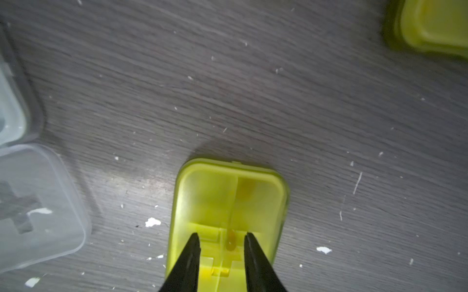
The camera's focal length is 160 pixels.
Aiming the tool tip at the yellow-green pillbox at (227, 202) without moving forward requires 0.0 cm to the left and 1.3 cm up.
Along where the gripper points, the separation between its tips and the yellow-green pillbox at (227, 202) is 1.5 cm.
